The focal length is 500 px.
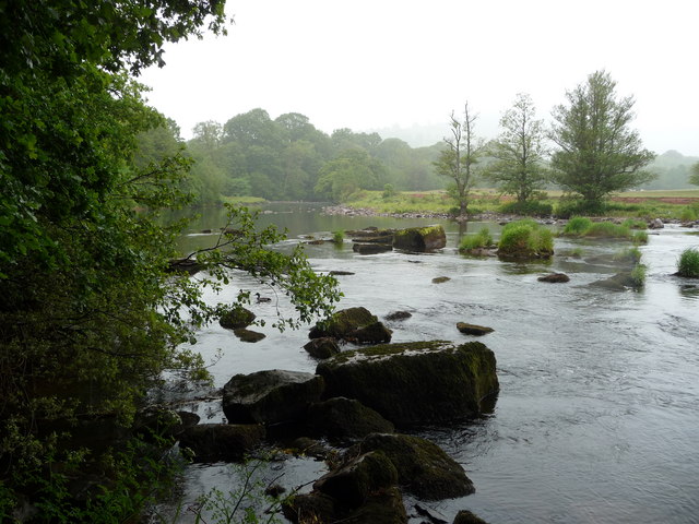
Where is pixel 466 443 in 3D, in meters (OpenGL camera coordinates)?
(1.98, -3.07, -8.50)

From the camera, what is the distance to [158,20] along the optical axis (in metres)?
7.87

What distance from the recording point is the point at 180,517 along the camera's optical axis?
21.1 feet

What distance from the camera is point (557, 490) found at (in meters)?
7.09

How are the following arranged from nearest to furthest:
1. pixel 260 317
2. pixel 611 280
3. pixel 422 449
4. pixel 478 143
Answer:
1. pixel 422 449
2. pixel 260 317
3. pixel 611 280
4. pixel 478 143

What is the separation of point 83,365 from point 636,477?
8170mm

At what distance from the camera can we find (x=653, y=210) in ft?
191

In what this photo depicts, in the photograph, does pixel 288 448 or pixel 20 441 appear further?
pixel 288 448

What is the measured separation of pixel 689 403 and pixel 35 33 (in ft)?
38.4

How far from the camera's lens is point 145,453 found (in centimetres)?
796

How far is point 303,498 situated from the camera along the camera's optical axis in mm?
6379

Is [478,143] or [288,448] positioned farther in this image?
[478,143]

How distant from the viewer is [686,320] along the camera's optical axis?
51.0ft

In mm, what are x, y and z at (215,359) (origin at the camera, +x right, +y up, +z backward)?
(-3329, -2432, -12547)

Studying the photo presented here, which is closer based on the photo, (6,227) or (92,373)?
(6,227)

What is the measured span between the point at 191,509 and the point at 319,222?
190ft

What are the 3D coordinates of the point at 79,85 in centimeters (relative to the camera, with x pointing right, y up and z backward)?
(-367, 240, -685)

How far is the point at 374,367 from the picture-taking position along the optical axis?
9.60m

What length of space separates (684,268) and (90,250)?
80.2 feet

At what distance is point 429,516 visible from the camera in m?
6.42

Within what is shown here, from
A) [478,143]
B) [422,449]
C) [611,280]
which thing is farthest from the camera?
[478,143]

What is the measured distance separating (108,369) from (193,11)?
242 inches

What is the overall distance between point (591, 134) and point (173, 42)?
60.1 metres
